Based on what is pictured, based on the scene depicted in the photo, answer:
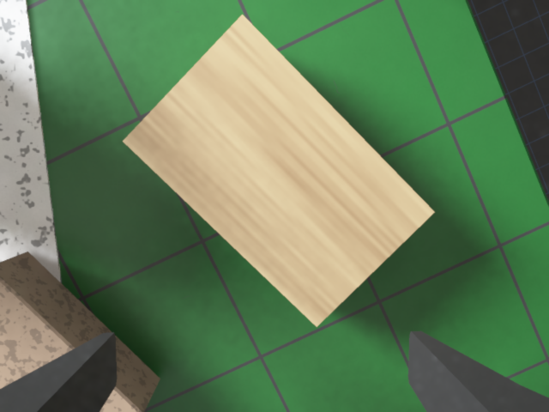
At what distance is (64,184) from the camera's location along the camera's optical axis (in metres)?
0.18

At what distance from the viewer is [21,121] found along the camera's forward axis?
0.18m

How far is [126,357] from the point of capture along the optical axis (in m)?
0.18

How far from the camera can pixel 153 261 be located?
0.18m

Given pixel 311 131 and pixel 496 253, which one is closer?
pixel 311 131

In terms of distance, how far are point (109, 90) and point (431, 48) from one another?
13.5 centimetres

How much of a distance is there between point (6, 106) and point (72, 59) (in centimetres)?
3.4

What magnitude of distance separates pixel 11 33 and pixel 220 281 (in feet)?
0.44

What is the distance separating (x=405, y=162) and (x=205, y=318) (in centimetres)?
11.1

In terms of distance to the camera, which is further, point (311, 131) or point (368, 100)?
point (368, 100)

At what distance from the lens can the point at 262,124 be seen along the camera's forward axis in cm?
14.9

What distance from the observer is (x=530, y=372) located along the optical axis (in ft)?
0.63

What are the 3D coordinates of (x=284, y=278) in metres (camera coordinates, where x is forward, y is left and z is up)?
(0.156, -0.004, -0.027)

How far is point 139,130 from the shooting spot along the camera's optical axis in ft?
0.49

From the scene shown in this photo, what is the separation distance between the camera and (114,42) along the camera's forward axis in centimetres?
17.5

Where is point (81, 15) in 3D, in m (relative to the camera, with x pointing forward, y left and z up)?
(0.173, 0.079, 0.078)

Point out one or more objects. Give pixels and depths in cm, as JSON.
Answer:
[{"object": "block", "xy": [278, 172], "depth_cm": 15.1}]

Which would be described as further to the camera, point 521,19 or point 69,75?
point 521,19
